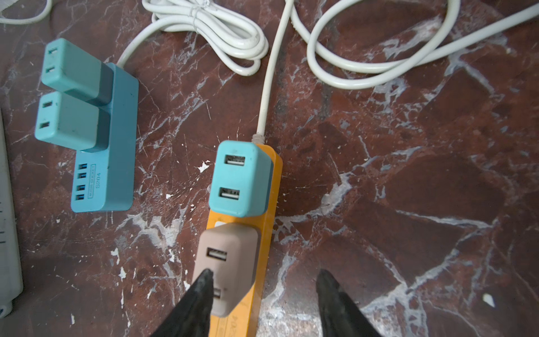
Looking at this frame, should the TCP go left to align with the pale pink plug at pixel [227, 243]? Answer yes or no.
Yes.
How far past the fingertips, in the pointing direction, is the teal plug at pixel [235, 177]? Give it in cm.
That'd be 3.3 cm.
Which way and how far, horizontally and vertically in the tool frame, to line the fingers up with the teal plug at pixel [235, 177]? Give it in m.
It's 0.016 m to the left and 0.036 m up.
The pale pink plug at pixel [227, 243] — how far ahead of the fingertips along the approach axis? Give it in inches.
Something like 0.6 in.
